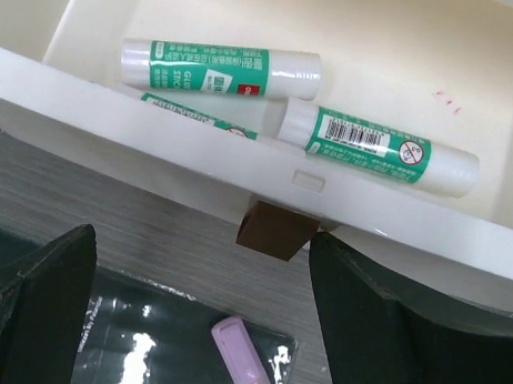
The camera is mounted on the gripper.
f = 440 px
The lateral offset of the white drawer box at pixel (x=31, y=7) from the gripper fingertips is 6.9 cm left.
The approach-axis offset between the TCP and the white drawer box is 8.5 cm.
